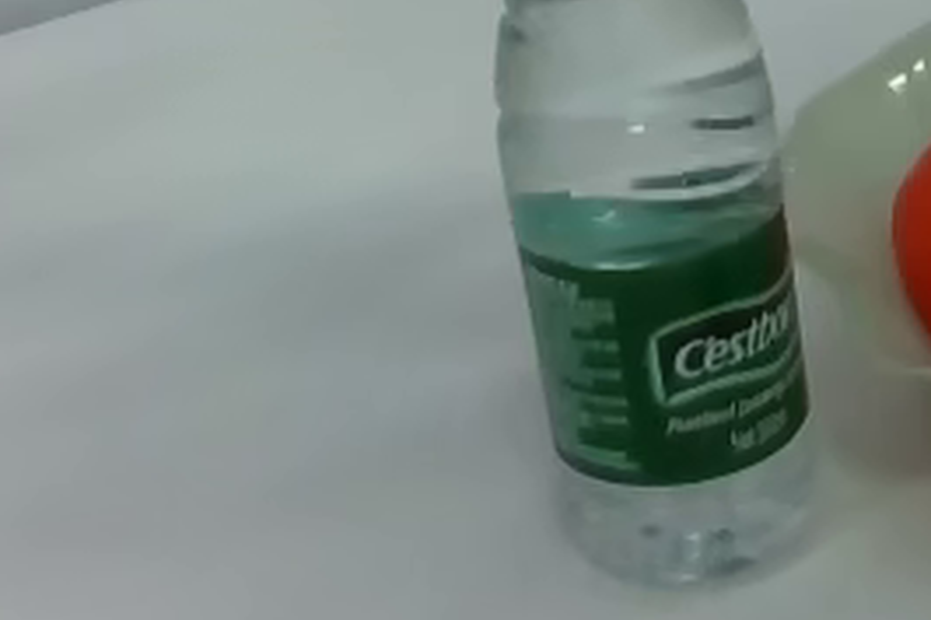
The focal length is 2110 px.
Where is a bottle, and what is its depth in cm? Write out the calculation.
Location: (635, 92)
Opposite edges: (508, 189), (779, 155)
Size in the image = sqrt((779 - 508)^2 + (189 - 155)^2) = 273 px
Real size ≈ 5.8 cm
Distance from the camera = focal length * real size / size in the image = 2110 * 5.8 / 273 = 44.8 cm
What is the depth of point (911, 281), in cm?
51.1
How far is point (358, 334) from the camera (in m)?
0.620
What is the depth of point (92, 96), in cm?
83.1
